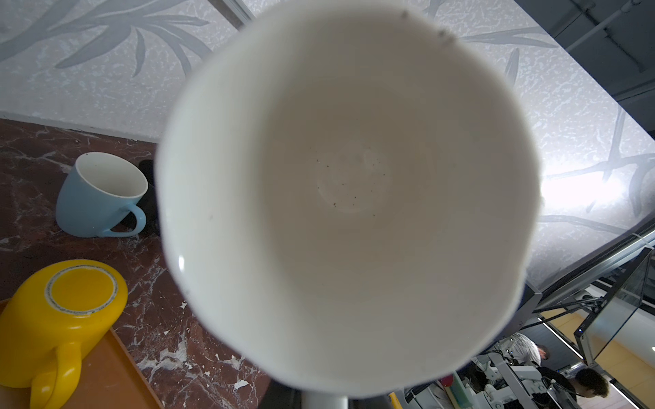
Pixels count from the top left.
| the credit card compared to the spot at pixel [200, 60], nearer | no credit card in this image |
| the spot at pixel [79, 220] distance from the spot at pixel [80, 15] | 32.3 cm |
| depth separation the spot at pixel [303, 335] to the spot at pixel [585, 231] | 57.0 cm |
